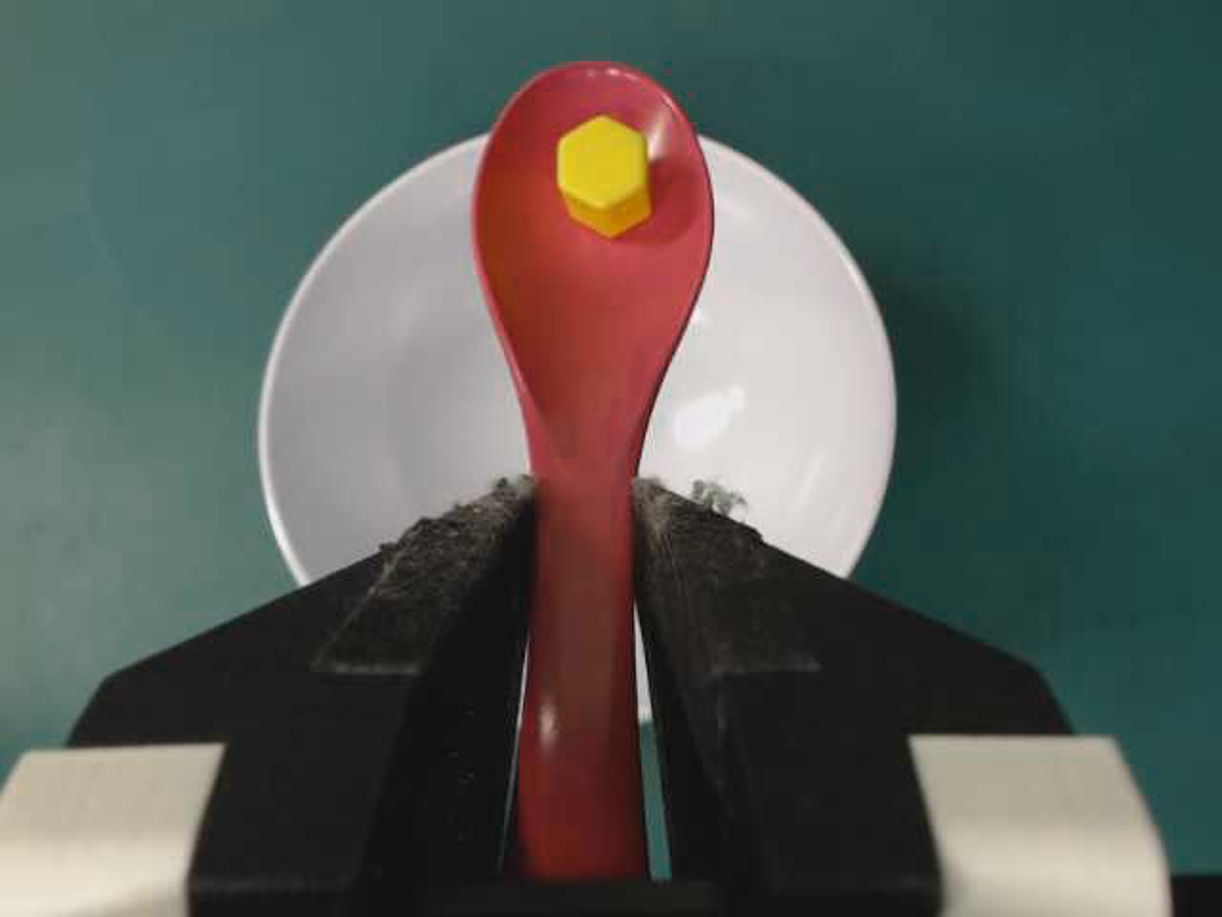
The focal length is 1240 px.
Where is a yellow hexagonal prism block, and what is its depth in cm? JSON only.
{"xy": [606, 176], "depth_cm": 17.5}
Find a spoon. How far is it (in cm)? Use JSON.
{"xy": [594, 285], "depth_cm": 17.6}
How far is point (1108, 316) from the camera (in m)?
0.358
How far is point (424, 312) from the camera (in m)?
0.338
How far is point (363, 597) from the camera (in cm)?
10.8
